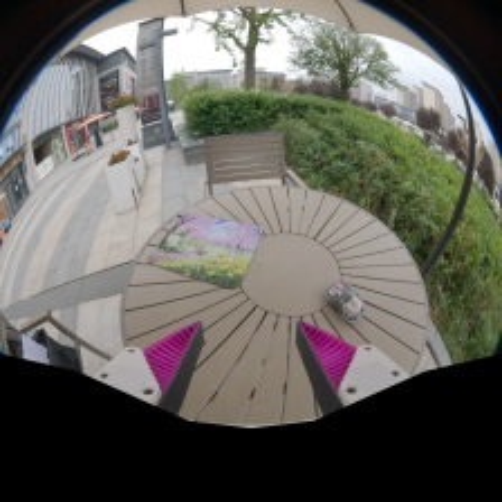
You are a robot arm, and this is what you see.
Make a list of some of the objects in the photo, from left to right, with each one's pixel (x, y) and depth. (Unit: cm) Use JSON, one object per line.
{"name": "white planter", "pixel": [124, 191], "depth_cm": 190.8}
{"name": "white planter", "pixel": [126, 117], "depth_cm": 317.6}
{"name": "white planter", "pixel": [140, 169], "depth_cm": 250.5}
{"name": "colorful floral placemat", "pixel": [207, 249], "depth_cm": 50.8}
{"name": "brown slatted chair", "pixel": [258, 155], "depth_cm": 111.8}

